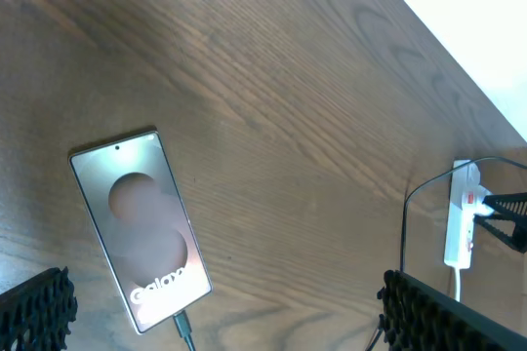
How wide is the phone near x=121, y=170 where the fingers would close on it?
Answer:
Looks like 7.7 cm.
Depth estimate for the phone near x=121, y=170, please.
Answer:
Maybe 26.7 cm.
